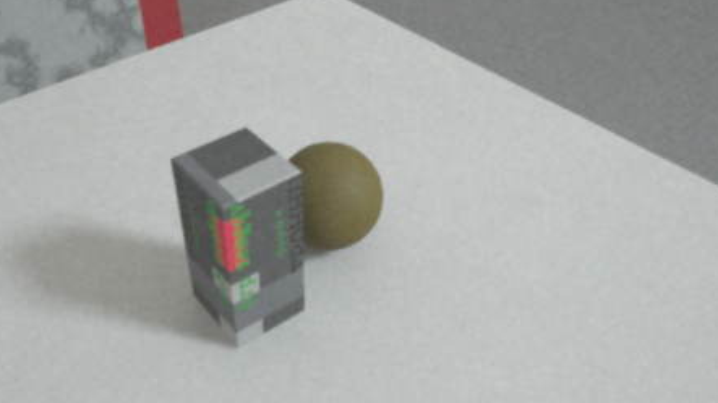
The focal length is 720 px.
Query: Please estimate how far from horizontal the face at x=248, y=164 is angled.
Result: roughly 0 deg
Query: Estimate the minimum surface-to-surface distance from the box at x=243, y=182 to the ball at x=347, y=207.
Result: roughly 1.1 cm
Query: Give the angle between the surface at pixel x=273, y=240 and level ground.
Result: roughly 90 deg
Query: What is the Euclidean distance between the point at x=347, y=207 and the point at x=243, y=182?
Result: roughly 5.6 cm
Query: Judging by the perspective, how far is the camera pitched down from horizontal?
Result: roughly 41 deg
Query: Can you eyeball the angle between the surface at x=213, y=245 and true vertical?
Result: roughly 0 deg
